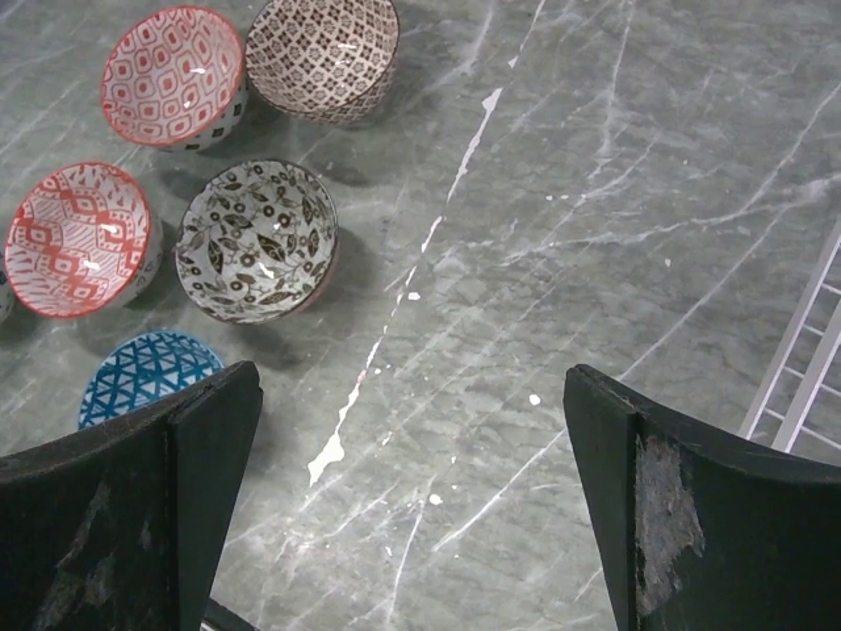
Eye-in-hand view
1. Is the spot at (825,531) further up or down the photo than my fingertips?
Down.
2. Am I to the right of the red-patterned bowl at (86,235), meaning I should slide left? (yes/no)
Yes.
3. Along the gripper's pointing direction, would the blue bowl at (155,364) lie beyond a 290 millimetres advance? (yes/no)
No.
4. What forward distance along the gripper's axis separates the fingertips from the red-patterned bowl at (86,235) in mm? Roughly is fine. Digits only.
230
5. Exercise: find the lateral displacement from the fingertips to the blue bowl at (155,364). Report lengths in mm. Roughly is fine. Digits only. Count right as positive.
-195
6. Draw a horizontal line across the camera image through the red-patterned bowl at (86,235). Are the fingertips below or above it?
Below.
